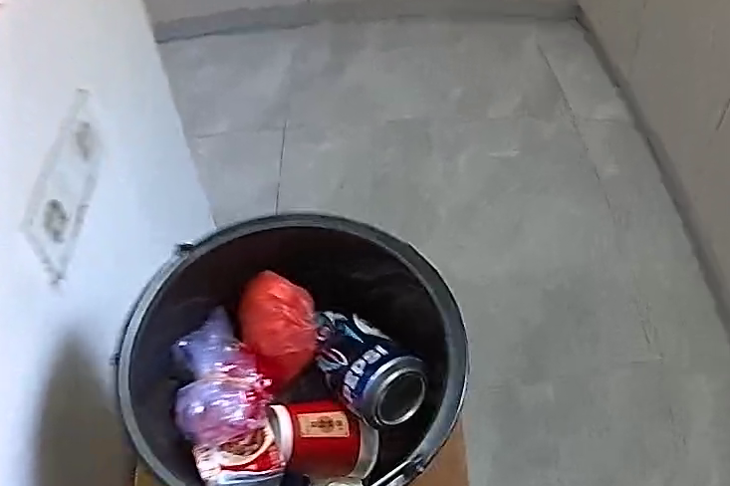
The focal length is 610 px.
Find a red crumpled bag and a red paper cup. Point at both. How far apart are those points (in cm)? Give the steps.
Red crumpled bag: pixel (278, 320), depth ≈ 46.9 cm
Red paper cup: pixel (326, 436), depth ≈ 47.6 cm
Difference across the image ≈ 9.8 cm
Depth difference = 47.6 − 46.9 = 0.7 cm
Distance = √(difference across the image² + depth difference²) = √(9.8² + 0.7²) = 9.8 cm
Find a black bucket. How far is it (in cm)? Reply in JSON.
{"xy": [146, 330], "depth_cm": 43.3}
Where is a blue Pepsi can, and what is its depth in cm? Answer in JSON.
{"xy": [375, 369], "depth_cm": 44.9}
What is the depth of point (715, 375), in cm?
110.3
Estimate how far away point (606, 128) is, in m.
1.500
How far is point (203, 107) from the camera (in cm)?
163.2
